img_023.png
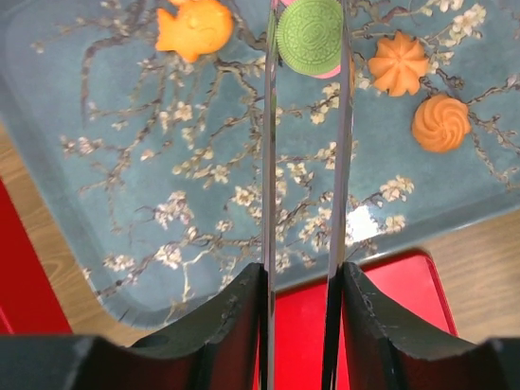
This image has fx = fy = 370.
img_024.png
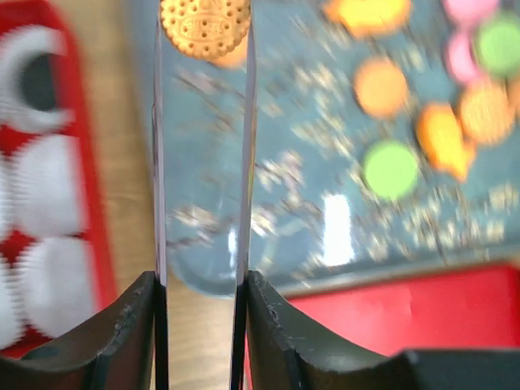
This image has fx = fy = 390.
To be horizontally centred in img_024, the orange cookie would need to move left.
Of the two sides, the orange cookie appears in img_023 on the right.
